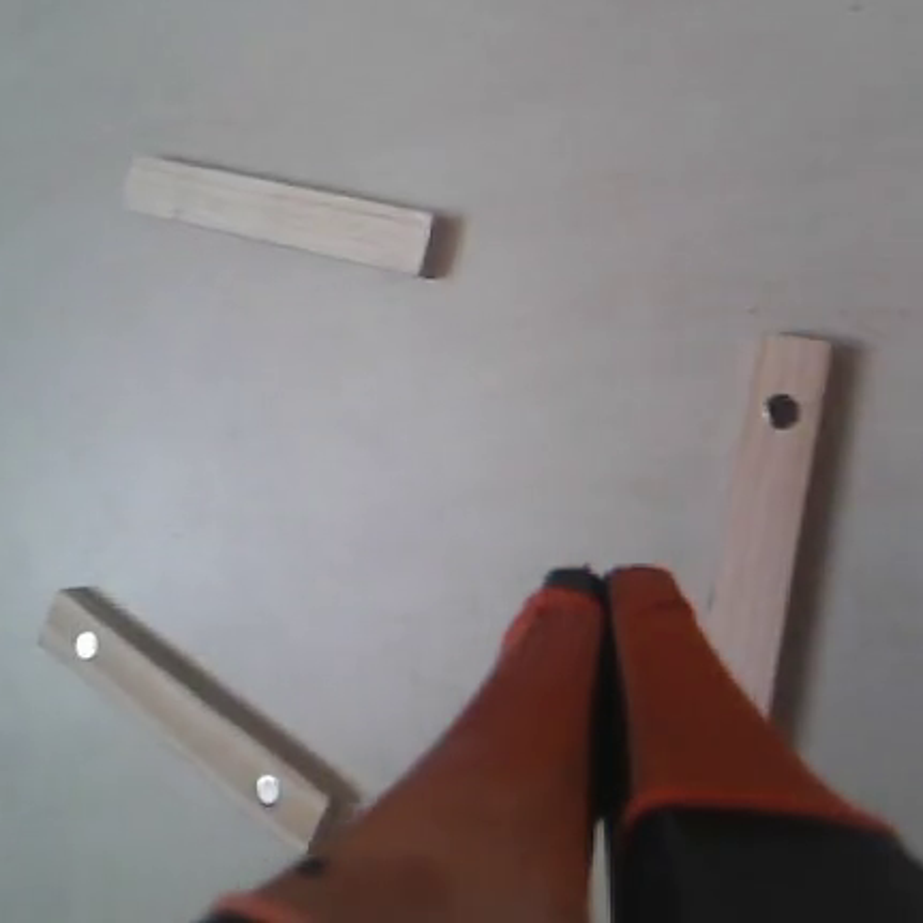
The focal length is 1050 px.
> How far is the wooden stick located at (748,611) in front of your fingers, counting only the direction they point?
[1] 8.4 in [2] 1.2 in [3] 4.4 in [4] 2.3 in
[3]
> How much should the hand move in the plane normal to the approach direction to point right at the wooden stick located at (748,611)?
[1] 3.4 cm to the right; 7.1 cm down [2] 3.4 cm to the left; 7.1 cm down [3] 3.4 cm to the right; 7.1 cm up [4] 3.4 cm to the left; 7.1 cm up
[1]
